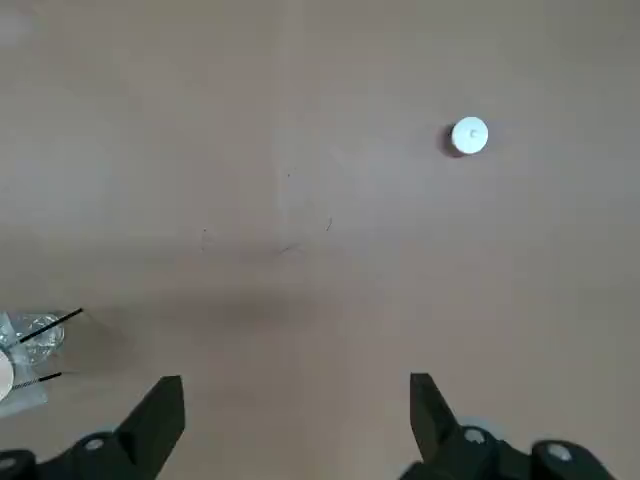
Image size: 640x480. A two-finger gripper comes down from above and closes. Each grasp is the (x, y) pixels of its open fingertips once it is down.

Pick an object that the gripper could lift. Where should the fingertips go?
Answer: [[455, 116], [475, 159]]

